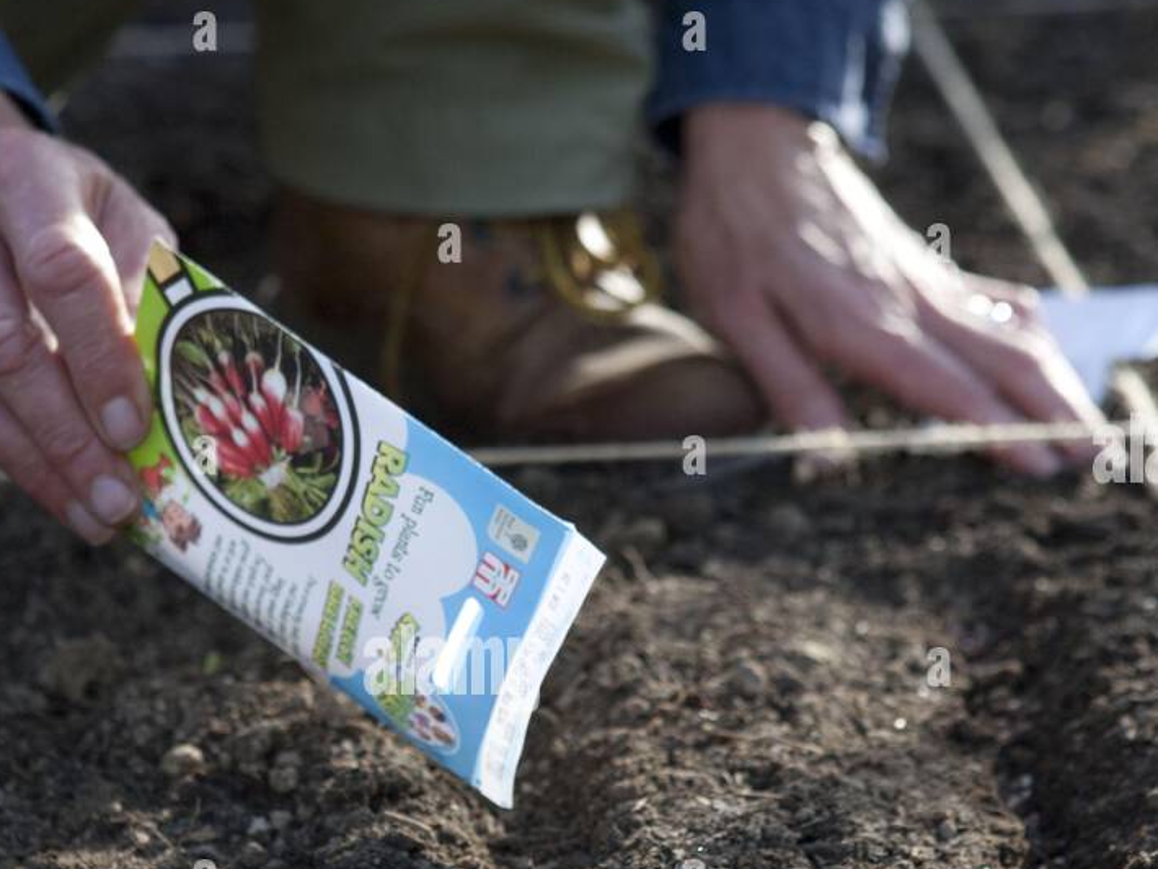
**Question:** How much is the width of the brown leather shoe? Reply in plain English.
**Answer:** Maybe 0.09 m.

